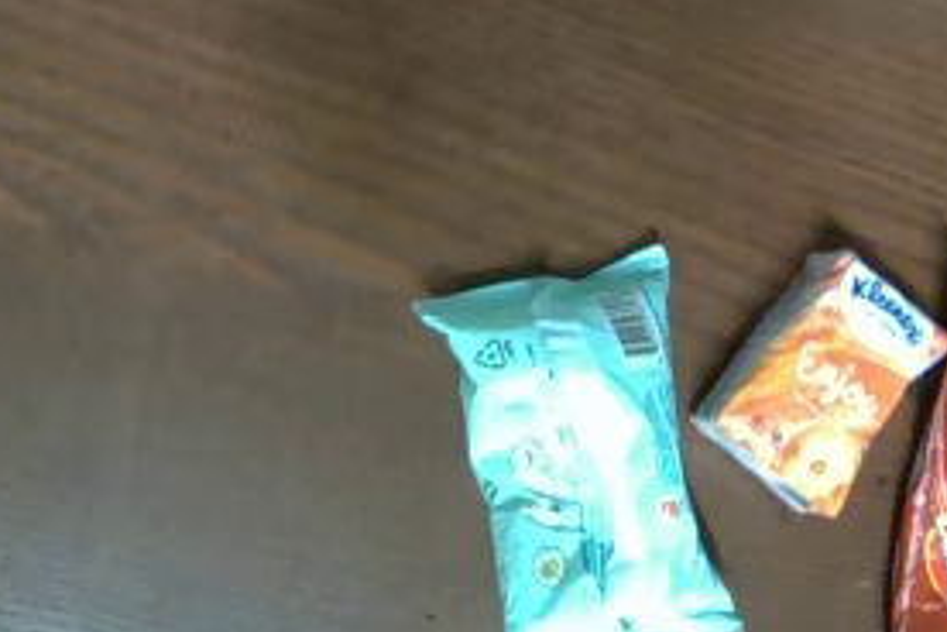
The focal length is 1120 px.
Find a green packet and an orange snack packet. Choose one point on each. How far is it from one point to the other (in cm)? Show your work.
Green packet: at (560, 341), depth: about 34.0 cm
Orange snack packet: at (842, 345), depth: about 35.1 cm
Offset across the image: about 9.0 cm
Depth offset = 35.1 - 34.0 = 1.1 cm
Total distance = sqrt(offset across the image^2 + depth offset^2) = sqrt(9.0^2 + 1.1^2) = 9.1 cm
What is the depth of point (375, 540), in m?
0.357
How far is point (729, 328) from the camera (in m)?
0.382
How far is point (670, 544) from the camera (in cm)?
34.6
